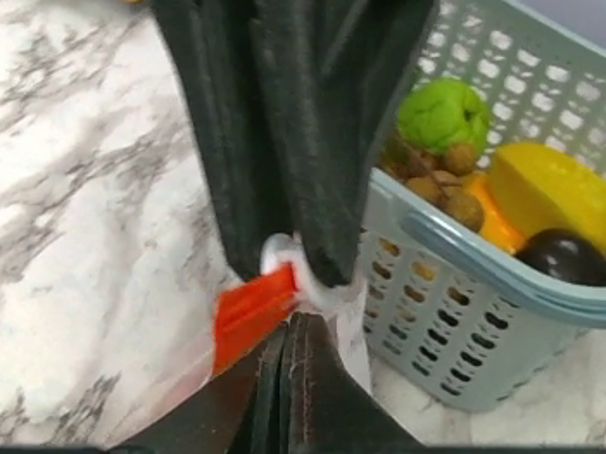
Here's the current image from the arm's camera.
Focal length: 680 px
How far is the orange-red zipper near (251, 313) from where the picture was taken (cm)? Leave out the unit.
11.7
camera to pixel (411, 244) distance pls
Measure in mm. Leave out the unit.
327
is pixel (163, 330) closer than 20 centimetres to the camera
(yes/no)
No
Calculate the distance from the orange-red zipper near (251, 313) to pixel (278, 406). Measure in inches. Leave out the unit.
1.0
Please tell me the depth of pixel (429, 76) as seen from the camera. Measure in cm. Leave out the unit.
49.7
